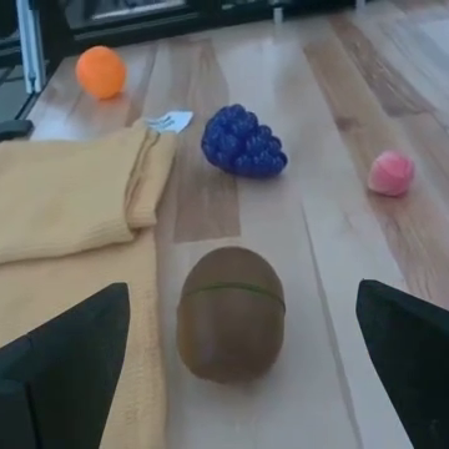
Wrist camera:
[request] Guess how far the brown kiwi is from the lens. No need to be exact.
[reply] roughly 18 cm
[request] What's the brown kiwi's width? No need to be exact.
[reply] roughly 5 cm
